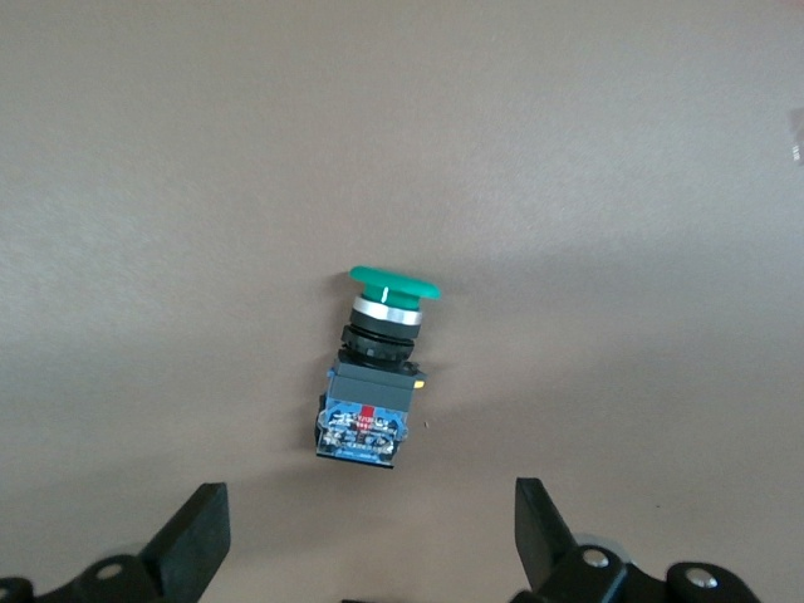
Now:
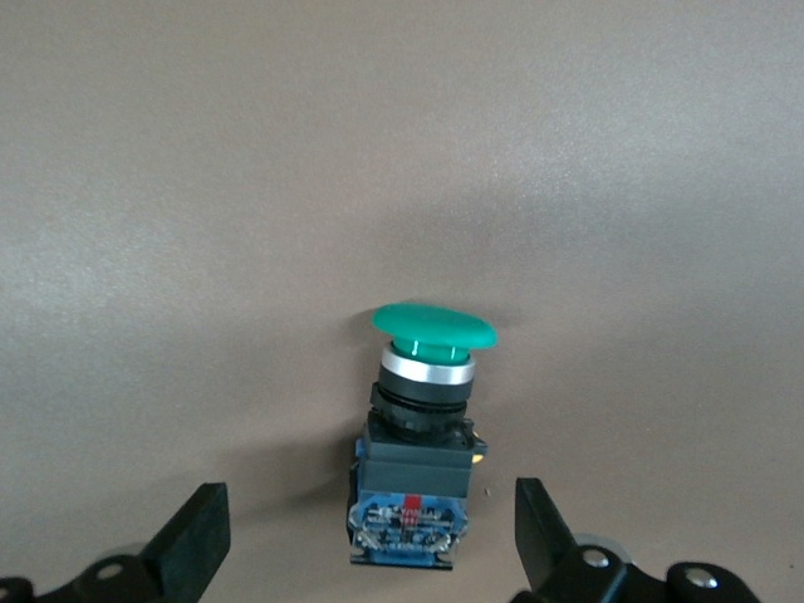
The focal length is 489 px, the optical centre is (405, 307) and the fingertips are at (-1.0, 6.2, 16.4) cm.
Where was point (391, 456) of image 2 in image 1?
[355, 375]
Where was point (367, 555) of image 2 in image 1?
[329, 451]
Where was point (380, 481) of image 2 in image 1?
[344, 393]
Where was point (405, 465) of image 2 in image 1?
[364, 383]
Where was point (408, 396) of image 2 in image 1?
[372, 330]
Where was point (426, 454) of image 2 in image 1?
[381, 376]
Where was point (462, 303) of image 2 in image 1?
[418, 274]
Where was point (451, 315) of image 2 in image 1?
[409, 277]
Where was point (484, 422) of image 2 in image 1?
[426, 367]
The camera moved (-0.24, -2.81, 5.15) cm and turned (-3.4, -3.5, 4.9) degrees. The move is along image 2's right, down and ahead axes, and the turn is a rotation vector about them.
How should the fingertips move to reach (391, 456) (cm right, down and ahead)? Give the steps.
Same point in image 1: (355, 375)
Lens distortion: small
Corrected for the turn = (355, 375) rotated by (3.4, 3.5, -4.9) degrees = (390, 348)
Disparity in y = 348 − 456 = -108 px
Pixels from centre = 348 − 307 = 41 px
Depth = (focal length × move down − pixels from centre × move ahead) / disparity = (489 × (-2.81) − 41 × 5.15) / (-108) = (-1374.09 − 211.15) / (-108) = -1585.24 / (-108) = 14.7 cm
Right of the camera = (x − centre x) × depth / focal length = (391 − 405) × 14.7 / 489 = -0.4 cm
Down from the camera = (y − centre y) × depth / focal length = (456 − 307) × 14.7 / 489 = 4.5 cm
Offset = (right, down, depth) − fingertips = (-0.4, 4.5, 14.7) − (-1.0, 6.2, 16.4) = (0.6, -1.7, -1.7) cm
Between the fingers? no
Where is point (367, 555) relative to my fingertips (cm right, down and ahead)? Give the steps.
Same point in image 1: (329, 451)
Lens distortion: small
Corrected for the turn = (329, 451) rotated by (3.4, 3.5, -4.9) degrees = (371, 424)
Disparity in y = 424 − 555 = -131 px
Pixels from centre = 424 − 307 = 117 px
Depth = (focal length × move down − pixels from centre × move ahead) / disparity = (489 × (-2.81) − 117 × 5.15) / (-131) = (-1374.09 − 602.55) / (-131) = -1976.64 / (-131) = 15.1 cm
Right of the camera = (x − centre x) × depth / focal length = (367 − 405) × 15.1 / 489 = -1.2 cm
Down from the camera = (y − centre y) × depth / focal length = (555 − 307) × 15.1 / 489 = 7.7 cm
Offset = (right, down, depth) − fingertips = (-1.2, 7.7, 15.1) − (-1.0, 6.2, 16.4) = (-0.2, 1.5, -1.3) cm
Between the fingers? maybe
